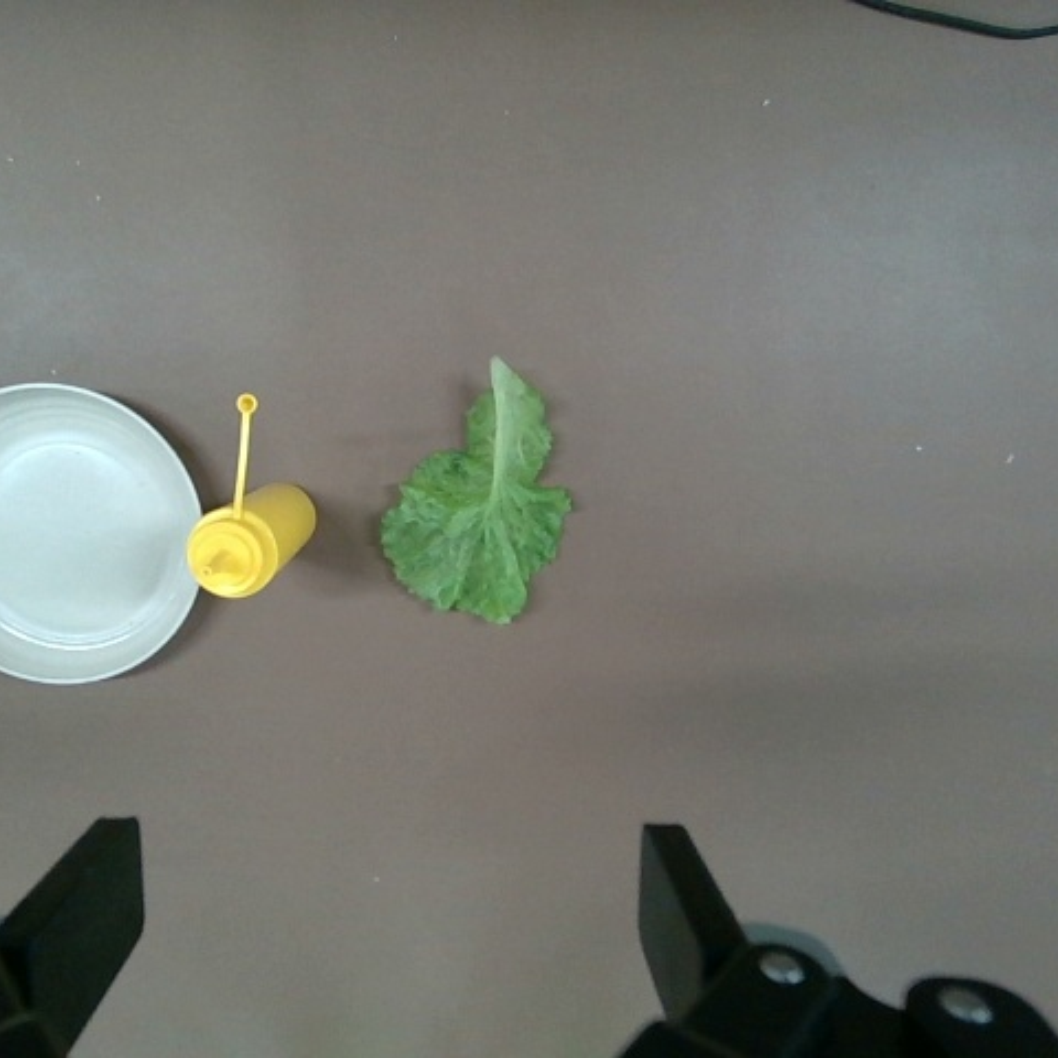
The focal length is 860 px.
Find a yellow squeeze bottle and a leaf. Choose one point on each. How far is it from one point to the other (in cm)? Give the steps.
Yellow squeeze bottle: pixel (241, 541), depth ~ 42.4 cm
Leaf: pixel (472, 530), depth ~ 55.7 cm
Difference across the image ~ 11.8 cm
Depth difference = 55.7 - 42.4 = 13.3 cm
Total distance = sqrt(difference across the image**2 + depth difference**2) = sqrt(11.8**2 + 13.3**2) = 17.8 cm
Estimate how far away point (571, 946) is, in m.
0.628
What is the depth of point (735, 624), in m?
0.593
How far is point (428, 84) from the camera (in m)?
0.534
